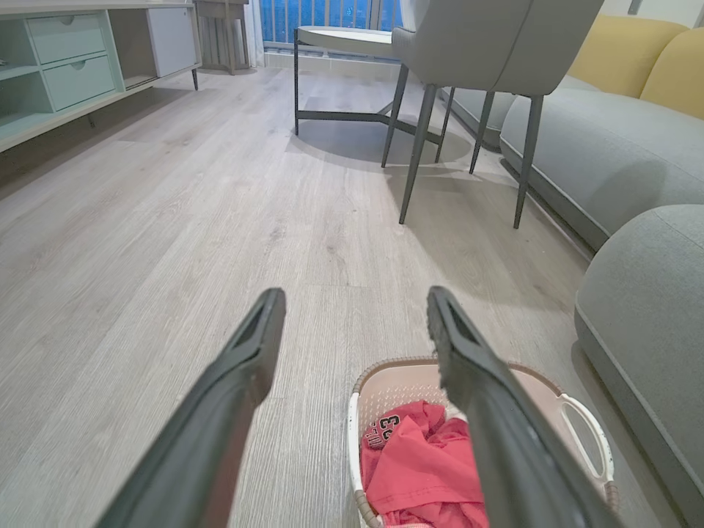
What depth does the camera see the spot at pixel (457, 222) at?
1.143 meters
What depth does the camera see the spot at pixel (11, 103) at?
1.171 meters
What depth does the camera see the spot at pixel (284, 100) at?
2.200 meters
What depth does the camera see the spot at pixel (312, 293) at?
0.842 meters
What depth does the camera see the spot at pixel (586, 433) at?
0.433 meters
